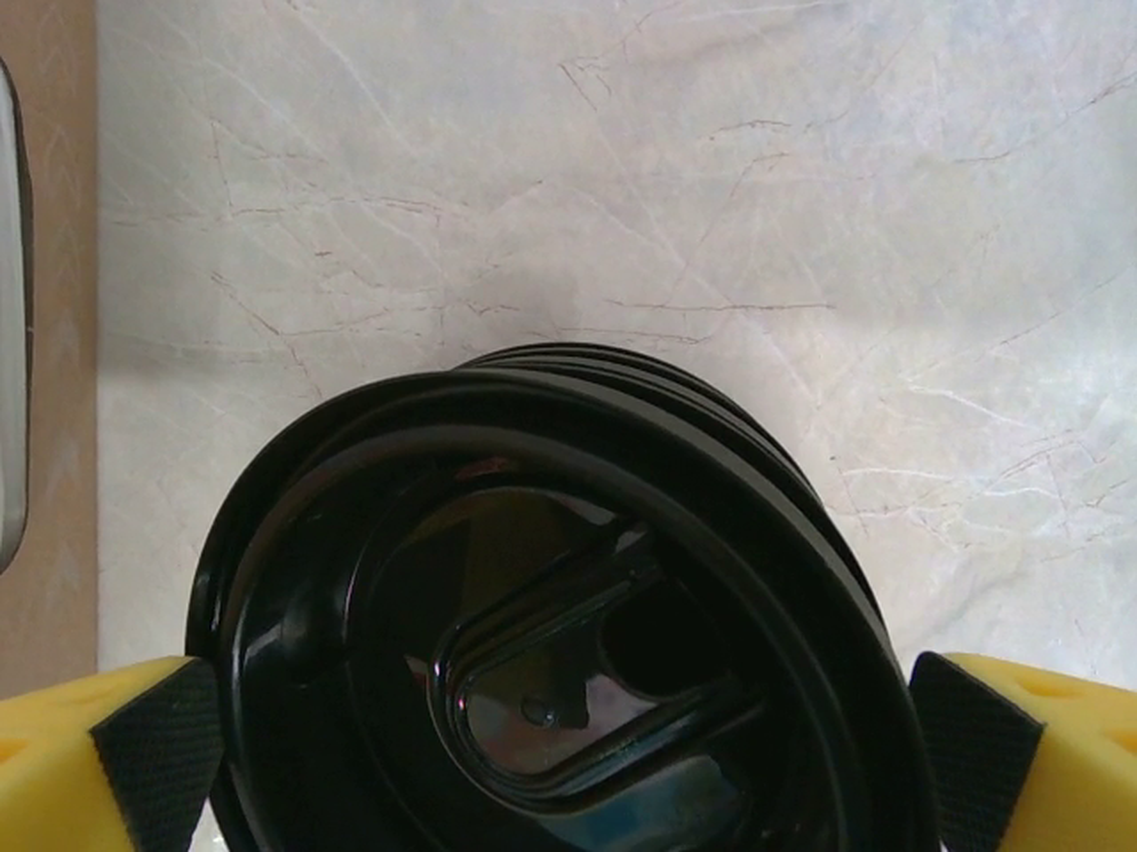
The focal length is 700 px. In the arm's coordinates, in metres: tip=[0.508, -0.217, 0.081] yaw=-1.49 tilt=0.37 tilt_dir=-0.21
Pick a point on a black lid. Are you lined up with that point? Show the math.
Black lid: at (526, 599)
Spot straight below the gripper: (564, 692)
Offset right in the image ≈ -0.005 m
Offset up in the image ≈ 0.013 m
Image right, in the arm's axes = (cos(yaw), sin(yaw)) = (cos(-1.49), sin(-1.49)) = (0.081, -0.997)
Image up, in the arm's axes = (-sin(yaw), cos(yaw)) = (0.997, 0.081)
Move = offset right · image right + offset up · image up = -0.005 · (0.081, -0.997) + 0.013 · (0.997, 0.081) = (0.013, 0.006) m
Goal = tip + move = (0.508, -0.217) + (0.013, 0.006) = (0.521, -0.211) m
Distance to move = √(0.013² + 0.006²) = 0.014 m
Lined up (within 0.02 m)? 0.014 < 0.02, so yes
